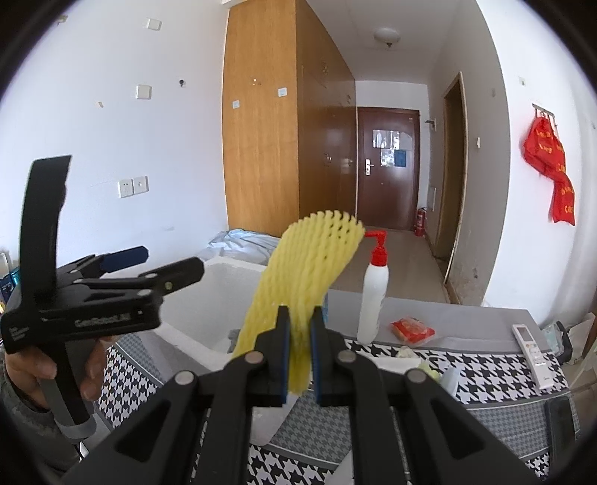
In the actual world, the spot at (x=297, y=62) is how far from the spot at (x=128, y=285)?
About 1.58 m
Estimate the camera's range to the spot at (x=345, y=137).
About 2.52 m
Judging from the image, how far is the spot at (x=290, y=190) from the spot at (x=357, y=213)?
About 2.60 m
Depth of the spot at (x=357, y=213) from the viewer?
About 3.78 m
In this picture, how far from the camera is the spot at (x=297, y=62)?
About 1.08 m
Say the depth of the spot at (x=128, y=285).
About 0.10 m
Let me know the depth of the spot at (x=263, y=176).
About 1.45 m
